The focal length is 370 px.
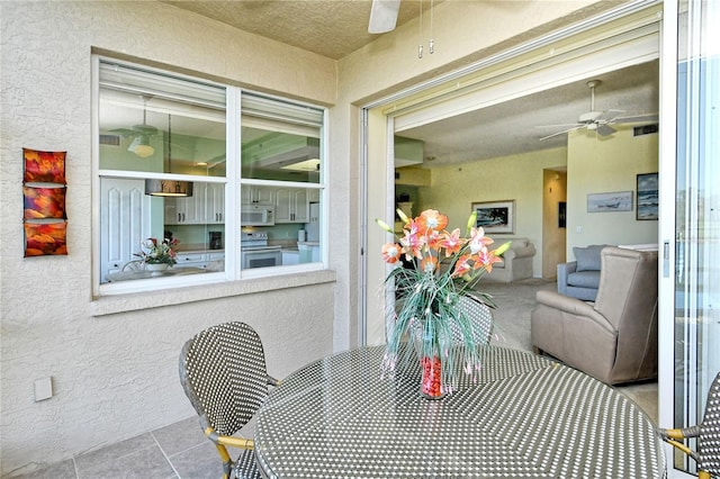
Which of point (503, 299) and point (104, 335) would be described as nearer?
point (104, 335)

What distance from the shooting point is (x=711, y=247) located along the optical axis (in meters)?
1.67

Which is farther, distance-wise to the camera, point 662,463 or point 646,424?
point 646,424

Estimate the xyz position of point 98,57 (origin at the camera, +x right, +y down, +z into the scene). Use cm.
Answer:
(-165, -114, 234)

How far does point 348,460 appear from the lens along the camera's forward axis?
935 millimetres

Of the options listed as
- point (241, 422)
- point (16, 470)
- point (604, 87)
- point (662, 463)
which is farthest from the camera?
point (604, 87)

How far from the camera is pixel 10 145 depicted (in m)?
1.99

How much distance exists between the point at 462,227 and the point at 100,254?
8.66 metres

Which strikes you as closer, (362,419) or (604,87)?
(362,419)

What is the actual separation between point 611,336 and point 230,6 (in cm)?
368

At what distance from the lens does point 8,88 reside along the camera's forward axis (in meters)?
1.99

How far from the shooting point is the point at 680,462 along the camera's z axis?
180 centimetres

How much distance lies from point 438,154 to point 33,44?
7165 millimetres

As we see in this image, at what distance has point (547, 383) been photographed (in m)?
1.34

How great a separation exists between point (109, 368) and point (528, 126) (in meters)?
6.32

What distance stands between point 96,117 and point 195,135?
632 millimetres

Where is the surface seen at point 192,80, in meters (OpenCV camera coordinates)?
(-1.24, -1.18, 2.76)

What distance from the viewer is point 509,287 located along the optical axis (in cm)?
785

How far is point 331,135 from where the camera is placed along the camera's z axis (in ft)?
11.5

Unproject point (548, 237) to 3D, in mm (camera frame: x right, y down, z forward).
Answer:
(4521, -40, 8922)

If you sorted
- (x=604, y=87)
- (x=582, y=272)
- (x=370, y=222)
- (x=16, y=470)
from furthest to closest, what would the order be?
(x=582, y=272)
(x=604, y=87)
(x=370, y=222)
(x=16, y=470)

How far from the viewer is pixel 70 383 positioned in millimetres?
2180

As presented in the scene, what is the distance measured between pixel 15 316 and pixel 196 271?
1.04 metres
